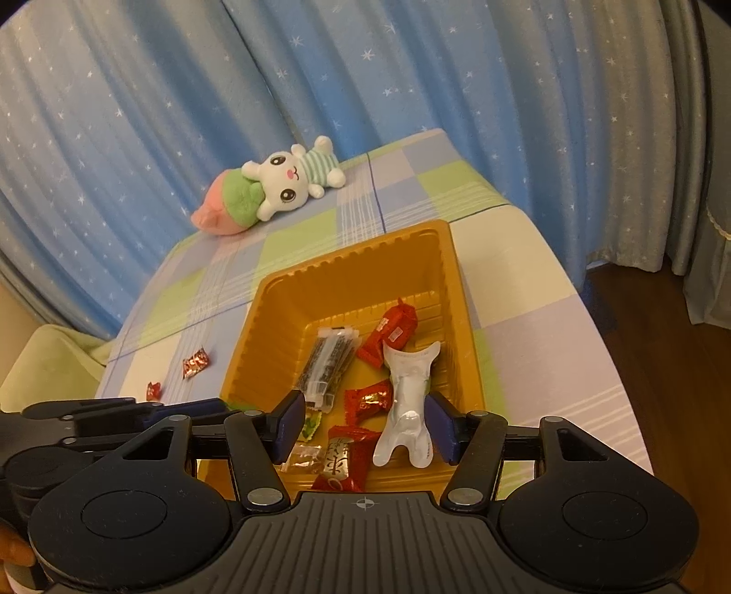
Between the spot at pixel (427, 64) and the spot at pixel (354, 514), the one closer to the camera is the spot at pixel (354, 514).
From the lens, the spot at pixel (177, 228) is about 92.2 cm away.
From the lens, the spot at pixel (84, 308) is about 112.6 cm away.
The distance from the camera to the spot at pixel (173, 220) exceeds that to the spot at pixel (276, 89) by 24.5 cm.
